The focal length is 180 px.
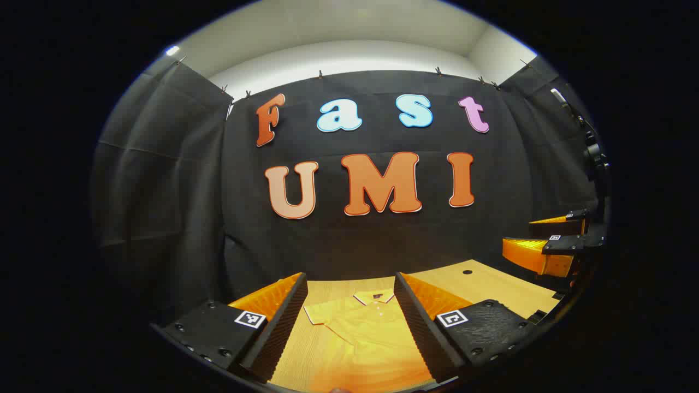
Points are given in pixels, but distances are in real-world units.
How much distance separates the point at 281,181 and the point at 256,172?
0.608ft

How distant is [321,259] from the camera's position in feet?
2.894

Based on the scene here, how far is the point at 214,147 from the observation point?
2.831ft

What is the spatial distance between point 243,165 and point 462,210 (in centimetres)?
132.9

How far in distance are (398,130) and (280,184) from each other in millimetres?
725

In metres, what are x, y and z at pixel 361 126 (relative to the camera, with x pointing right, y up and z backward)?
(0.065, 0.463, -0.882)

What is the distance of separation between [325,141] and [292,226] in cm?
54.8

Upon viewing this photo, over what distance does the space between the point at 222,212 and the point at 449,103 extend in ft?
5.400

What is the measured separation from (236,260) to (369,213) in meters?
0.841

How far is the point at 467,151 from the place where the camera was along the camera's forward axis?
2.721 ft

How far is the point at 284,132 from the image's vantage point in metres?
0.897

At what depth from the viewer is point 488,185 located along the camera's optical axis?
0.826 metres

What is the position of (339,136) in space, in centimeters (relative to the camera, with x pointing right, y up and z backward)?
(-5.1, 39.0, -88.4)

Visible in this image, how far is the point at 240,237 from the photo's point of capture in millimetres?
882

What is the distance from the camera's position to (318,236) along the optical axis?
880mm

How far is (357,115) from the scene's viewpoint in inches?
34.66

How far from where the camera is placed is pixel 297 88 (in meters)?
0.902

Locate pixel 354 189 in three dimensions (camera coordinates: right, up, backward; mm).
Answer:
(23, 61, -871)
